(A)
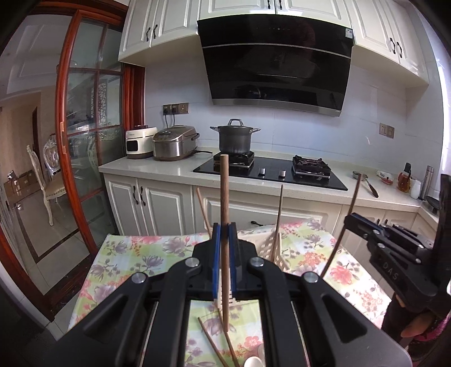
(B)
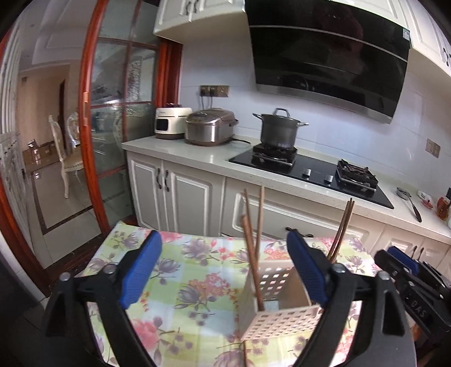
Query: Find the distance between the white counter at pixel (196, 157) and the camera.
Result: About 834 millimeters
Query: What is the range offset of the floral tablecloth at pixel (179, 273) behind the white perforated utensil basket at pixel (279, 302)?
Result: About 84 millimeters
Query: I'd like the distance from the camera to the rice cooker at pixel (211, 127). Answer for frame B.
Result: About 976 millimeters
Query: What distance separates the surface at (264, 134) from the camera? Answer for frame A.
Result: About 1225 millimeters
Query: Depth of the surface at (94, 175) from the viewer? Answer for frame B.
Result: About 1000 millimeters
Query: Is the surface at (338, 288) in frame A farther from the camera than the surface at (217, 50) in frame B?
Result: No
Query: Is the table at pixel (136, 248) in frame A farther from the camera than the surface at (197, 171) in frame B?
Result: No
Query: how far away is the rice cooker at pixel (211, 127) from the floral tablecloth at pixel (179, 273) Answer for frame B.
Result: About 811 millimeters
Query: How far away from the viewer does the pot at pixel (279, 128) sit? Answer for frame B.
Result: About 799 millimeters
